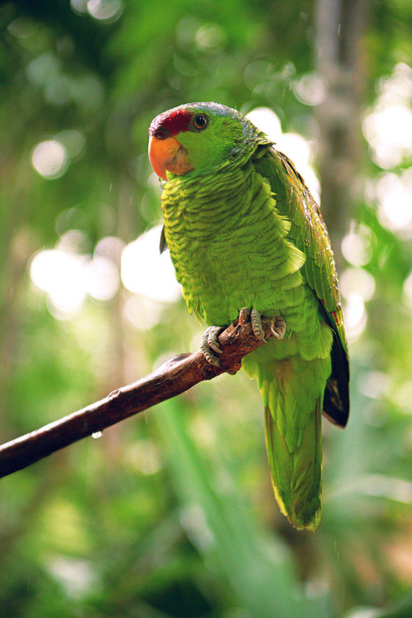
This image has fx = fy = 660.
The object referred to as the green parrot is roughly 11.8in long.
The distance between the lens and the green parrot is 17.7in.
